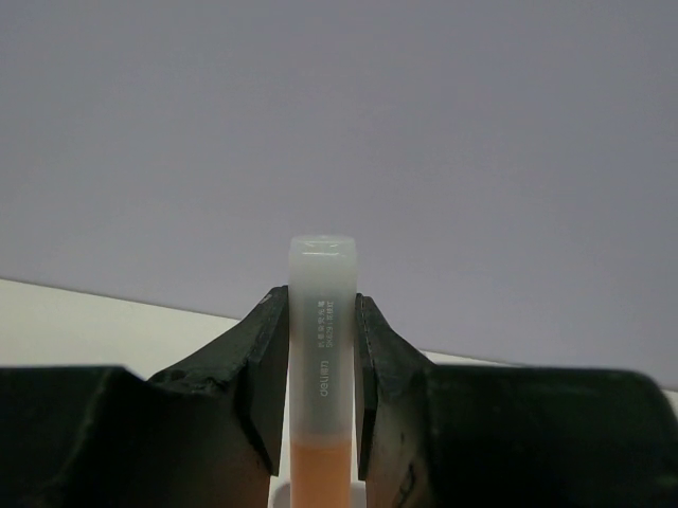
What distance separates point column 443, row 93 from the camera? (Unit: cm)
29.3 centimeters
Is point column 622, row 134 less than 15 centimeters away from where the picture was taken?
no
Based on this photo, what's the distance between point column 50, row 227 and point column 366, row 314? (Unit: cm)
38.1 centimeters
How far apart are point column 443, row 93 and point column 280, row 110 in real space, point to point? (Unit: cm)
11.8 centimeters
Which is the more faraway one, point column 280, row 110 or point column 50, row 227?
point column 50, row 227
